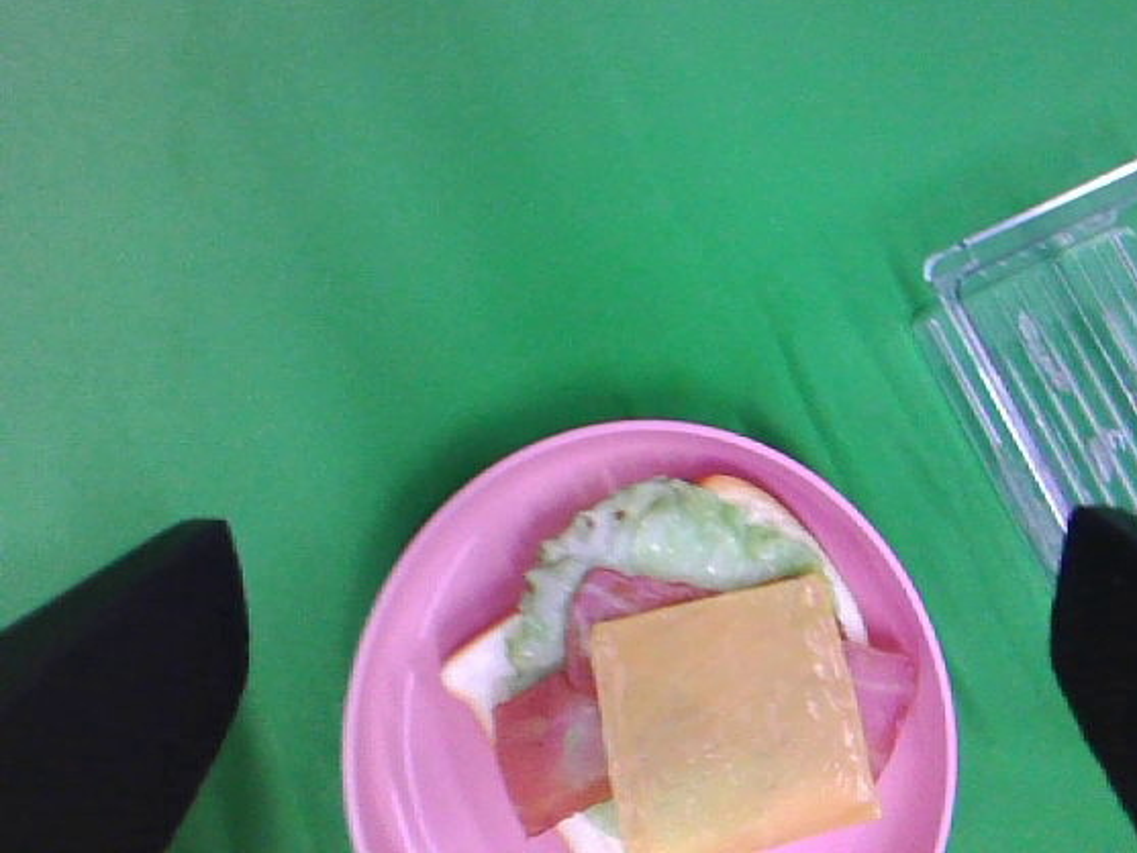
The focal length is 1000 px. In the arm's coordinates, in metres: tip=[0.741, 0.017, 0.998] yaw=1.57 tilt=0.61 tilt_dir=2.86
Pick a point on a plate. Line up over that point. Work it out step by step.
Plate: at (423, 790)
Where the gripper would land: (500, 555)
Gap right in the image ≈ -0.022 m
Gap up in the image ≈ -0.077 m
Image right, in the arm's axes = (cos(yaw), sin(yaw)) = (cos(1.57), sin(1.57)) = (0.001, 1.000)
Image up, in the arm's axes = (-sin(yaw), cos(yaw)) = (-1.000, 0.001)
Move = gap right × image right + gap up × image up = -0.022 × (0.001, 1.000) + (-0.077) × (-1.000, 0.001) = (0.077, -0.022) m
Goal = tip + move = (0.741, 0.017) + (0.077, -0.022) = (0.818, -0.005) m
Distance to move = √(0.077² + (-0.022)²) = 0.080 m
Already lined up (within 0.02 m)? 0.080 ≥ 0.02, so no
